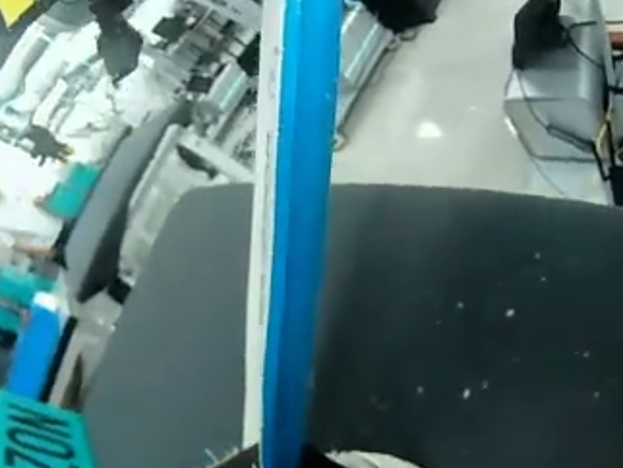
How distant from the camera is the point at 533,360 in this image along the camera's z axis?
15.5 centimetres

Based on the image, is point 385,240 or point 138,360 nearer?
point 385,240

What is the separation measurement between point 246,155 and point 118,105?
2240mm

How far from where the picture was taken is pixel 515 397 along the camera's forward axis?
152 mm

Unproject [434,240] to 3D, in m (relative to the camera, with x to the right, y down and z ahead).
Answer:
(0.071, 0.002, 0.231)

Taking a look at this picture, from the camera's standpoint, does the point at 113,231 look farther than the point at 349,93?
No

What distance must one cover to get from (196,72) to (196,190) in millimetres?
3367

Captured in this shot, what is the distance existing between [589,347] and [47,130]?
153.3cm

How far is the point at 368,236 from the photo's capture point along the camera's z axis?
10.75 inches

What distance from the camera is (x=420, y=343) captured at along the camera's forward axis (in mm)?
203

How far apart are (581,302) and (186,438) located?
311 mm

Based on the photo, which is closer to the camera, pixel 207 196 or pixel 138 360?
pixel 138 360

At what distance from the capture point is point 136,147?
4.625ft

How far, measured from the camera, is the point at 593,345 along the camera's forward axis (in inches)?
5.44

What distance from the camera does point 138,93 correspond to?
373.9 cm

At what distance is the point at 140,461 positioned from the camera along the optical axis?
341 millimetres

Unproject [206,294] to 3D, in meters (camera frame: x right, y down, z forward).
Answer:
(-0.106, 0.060, 0.401)
